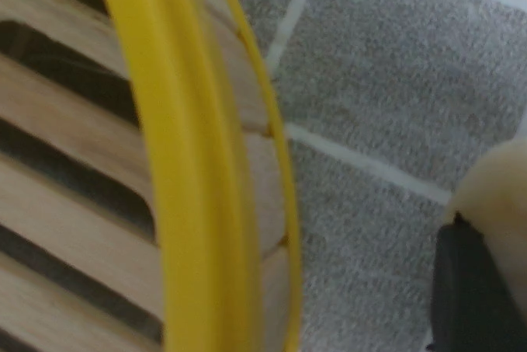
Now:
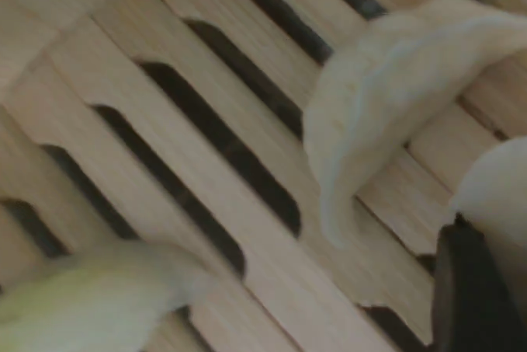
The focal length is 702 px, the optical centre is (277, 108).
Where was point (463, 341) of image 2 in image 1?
on the gripper
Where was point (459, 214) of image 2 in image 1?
on the gripper
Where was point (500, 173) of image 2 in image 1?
moved
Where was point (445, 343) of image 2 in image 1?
on the gripper
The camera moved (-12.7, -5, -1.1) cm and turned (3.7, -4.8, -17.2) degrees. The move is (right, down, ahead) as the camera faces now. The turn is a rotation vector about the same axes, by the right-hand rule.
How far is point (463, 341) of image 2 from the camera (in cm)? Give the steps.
Same point in image 1: it moves with the camera, so can't triangulate
Depth by eye: about 8.4 cm
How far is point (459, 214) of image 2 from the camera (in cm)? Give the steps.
Same point in image 1: it moves with the camera, so can't triangulate
Depth by eye: about 11.9 cm
